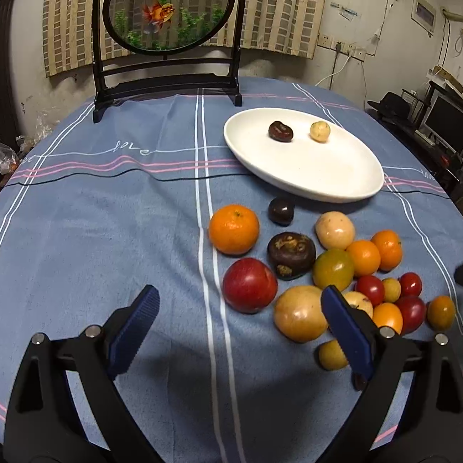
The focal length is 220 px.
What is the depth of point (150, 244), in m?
0.196
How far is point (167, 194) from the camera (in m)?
0.245
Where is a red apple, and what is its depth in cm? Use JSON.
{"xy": [412, 307], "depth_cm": 14.5}
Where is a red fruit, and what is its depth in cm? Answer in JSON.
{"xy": [248, 285], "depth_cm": 15.1}
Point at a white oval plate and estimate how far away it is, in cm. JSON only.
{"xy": [341, 169], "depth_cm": 31.7}
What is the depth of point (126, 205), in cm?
21.6
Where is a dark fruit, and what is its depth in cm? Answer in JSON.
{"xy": [291, 253], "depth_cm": 18.6}
